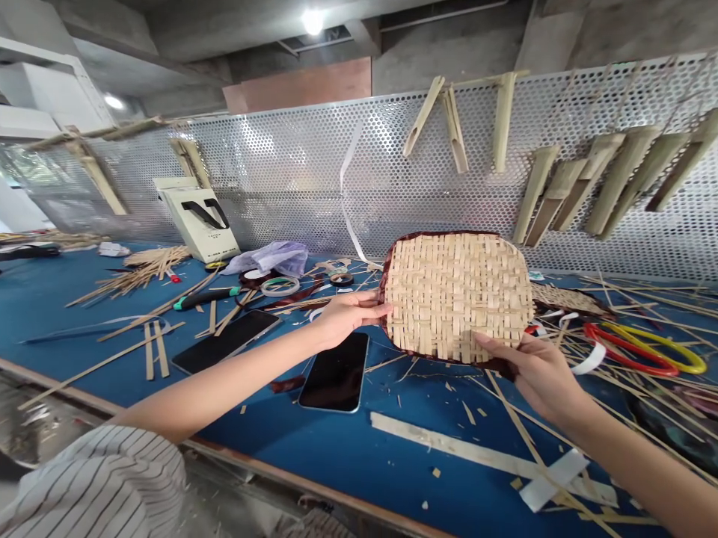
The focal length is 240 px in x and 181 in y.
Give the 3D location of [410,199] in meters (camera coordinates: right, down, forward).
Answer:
(0.130, -0.236, 0.606)

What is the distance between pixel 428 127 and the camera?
50.7 centimetres

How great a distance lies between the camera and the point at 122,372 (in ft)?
1.142

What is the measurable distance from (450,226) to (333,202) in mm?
334

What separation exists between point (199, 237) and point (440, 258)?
2.334 feet

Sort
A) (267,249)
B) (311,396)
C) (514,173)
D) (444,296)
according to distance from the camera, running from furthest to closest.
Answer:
(267,249) > (514,173) > (311,396) > (444,296)

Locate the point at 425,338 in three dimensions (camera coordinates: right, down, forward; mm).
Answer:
(85, 119, 303)

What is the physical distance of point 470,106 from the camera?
46.0 centimetres

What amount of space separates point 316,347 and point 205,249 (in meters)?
0.662

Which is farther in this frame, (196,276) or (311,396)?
(196,276)

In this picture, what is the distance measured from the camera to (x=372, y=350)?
37.2cm

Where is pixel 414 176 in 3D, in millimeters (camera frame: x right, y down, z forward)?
(135, -300, 576)

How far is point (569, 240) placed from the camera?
0.561 meters

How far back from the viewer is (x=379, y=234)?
26.80 inches

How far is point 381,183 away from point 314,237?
1.088 ft

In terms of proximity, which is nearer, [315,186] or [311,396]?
[311,396]

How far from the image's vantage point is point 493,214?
0.570 m

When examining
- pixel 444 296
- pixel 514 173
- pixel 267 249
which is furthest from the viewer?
pixel 267 249

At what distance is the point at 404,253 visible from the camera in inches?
12.77

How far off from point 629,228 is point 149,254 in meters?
1.368

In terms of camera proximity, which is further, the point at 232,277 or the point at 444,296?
the point at 232,277

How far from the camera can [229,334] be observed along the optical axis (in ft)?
1.341

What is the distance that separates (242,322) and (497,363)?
41.7 cm
